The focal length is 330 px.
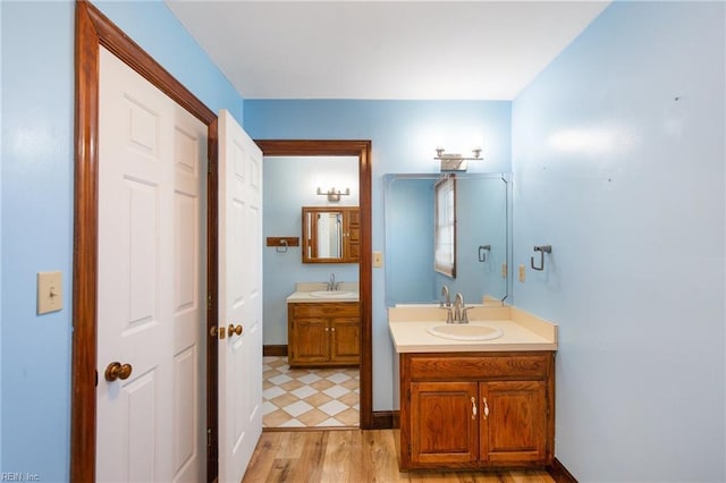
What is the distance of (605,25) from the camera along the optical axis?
139 centimetres

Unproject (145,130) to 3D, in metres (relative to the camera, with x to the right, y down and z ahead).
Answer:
(-0.82, -0.42, 1.24)

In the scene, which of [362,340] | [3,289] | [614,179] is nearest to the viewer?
[3,289]

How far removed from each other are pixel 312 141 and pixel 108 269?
155 cm

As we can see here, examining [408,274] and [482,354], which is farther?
[408,274]

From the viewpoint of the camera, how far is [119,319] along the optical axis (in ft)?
3.64

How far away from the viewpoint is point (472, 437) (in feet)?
5.81

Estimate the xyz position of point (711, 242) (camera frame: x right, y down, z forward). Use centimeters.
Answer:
(105, 0, 98)

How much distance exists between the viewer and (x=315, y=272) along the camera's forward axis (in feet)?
12.5

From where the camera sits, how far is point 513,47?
1.66 meters

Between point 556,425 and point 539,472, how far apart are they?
1.01ft

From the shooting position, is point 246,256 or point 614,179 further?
point 246,256

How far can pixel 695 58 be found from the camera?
1.02 m

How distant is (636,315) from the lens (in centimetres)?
125

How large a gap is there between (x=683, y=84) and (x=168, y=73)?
1890mm

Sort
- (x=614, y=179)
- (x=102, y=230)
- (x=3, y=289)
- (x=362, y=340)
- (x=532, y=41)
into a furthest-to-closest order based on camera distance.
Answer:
1. (x=362, y=340)
2. (x=532, y=41)
3. (x=614, y=179)
4. (x=102, y=230)
5. (x=3, y=289)

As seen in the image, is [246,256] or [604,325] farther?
[246,256]

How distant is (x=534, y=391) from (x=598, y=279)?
745 mm

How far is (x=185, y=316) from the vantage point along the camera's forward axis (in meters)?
1.52

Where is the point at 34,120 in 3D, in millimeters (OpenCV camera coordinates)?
(-821, -302, 816)

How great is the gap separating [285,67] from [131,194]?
115 cm

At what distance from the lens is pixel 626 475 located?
1310mm

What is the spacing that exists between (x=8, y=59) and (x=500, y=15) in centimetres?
167
